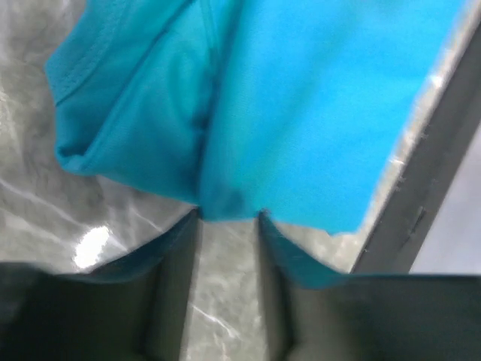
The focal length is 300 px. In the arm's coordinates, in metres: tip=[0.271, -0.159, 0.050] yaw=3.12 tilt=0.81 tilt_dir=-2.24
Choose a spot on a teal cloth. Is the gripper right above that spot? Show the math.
Teal cloth: pixel (234, 108)
Spot straight below the gripper: (216, 209)
Offset right in the image ~ 0.011 m
Offset up in the image ~ 0.053 m
Image right, in the arm's axes = (cos(yaw), sin(yaw)) = (cos(3.12), sin(3.12)) = (-1.000, 0.022)
Image up, in the arm's axes = (-sin(yaw), cos(yaw)) = (-0.022, -1.000)
Move = offset right * image right + offset up * image up = 0.011 * (-1.000, 0.022) + 0.053 * (-0.022, -1.000) = (-0.012, -0.053) m
Goal = tip + move = (0.271, -0.159) + (-0.012, -0.053) = (0.259, -0.212) m
Length of the move = sqrt((-0.012)**2 + (-0.053)**2) = 0.054 m
Lined up (within 0.02 m)? 0.054 >= 0.02, so no
